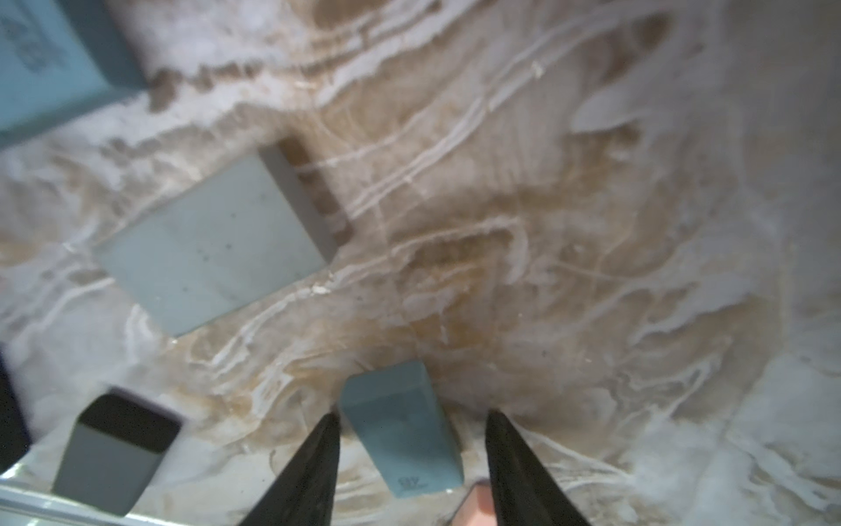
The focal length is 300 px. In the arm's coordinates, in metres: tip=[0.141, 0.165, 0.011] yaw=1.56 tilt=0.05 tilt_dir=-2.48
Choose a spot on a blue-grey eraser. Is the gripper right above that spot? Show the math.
Blue-grey eraser: at (390, 406)
Where the gripper would land: (416, 430)
Error right in the image ≈ -0.007 m
Error up in the image ≈ 0.019 m
Image right, in the arm's axes = (cos(yaw), sin(yaw)) = (cos(1.56), sin(1.56)) = (0.011, 1.000)
Image up, in the arm's axes = (-sin(yaw), cos(yaw)) = (-1.000, 0.011)
Move = error right × image right + error up × image up = -0.007 × (0.011, 1.000) + 0.019 × (-1.000, 0.011) = (-0.019, -0.007) m
Goal = tip + move = (0.141, 0.165) + (-0.019, -0.007) = (0.122, 0.158) m
Length of the move = √((-0.019)² + (-0.007)²) = 0.02025 m
Lined up (within 0.02 m)? 0.02025 ≥ 0.02, so no
